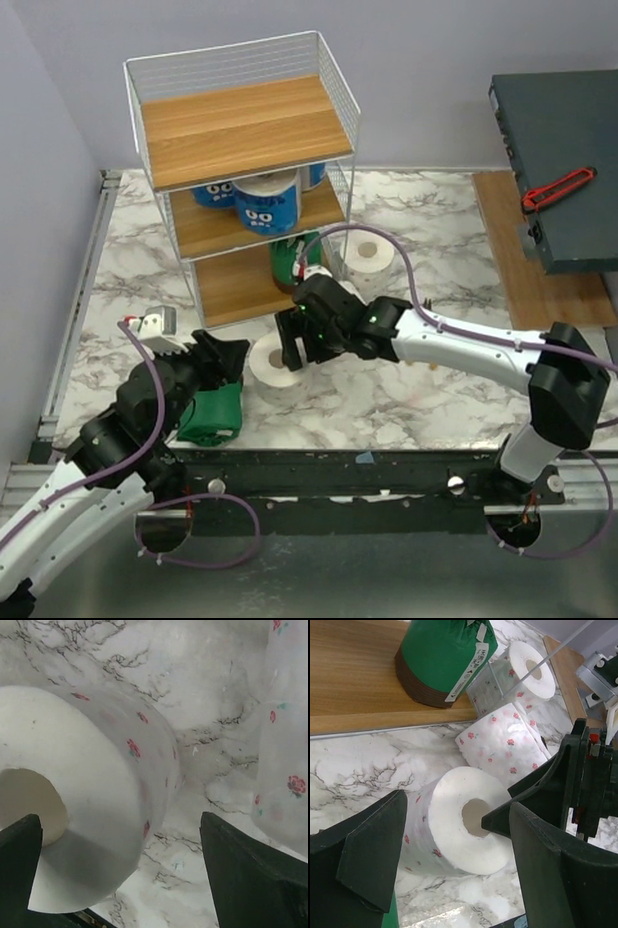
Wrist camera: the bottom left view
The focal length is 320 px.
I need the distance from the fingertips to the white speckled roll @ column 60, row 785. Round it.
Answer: 0.03 m
